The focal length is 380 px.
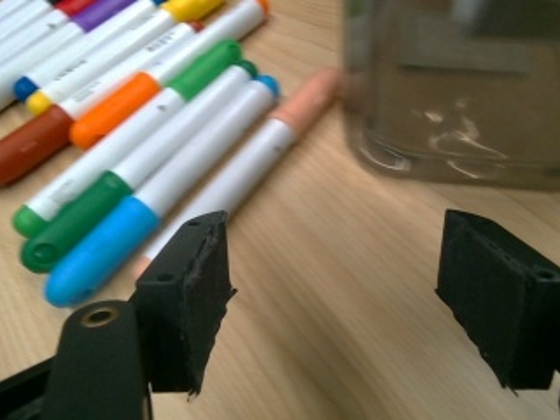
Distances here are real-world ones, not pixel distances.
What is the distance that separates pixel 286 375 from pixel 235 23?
0.183m

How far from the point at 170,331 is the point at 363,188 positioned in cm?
11.9

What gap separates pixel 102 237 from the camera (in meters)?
0.148

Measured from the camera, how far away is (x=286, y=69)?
0.690ft

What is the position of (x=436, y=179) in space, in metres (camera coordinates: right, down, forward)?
(0.070, -0.014, 0.166)

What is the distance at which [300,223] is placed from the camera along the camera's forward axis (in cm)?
16.2

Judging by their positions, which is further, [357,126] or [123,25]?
[123,25]

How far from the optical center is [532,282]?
65 mm

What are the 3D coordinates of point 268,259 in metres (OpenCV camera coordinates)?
(-0.004, 0.020, 0.154)

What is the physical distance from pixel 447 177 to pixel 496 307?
103mm

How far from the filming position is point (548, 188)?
0.161 metres

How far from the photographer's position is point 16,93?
19.8 cm

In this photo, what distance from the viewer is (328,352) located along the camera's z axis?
0.442ft

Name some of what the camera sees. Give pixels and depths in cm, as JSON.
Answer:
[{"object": "peach marker", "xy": [282, 132], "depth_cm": 17.6}]

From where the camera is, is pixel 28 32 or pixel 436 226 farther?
pixel 28 32

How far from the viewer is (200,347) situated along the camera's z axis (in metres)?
0.074

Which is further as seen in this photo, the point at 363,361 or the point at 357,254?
the point at 357,254
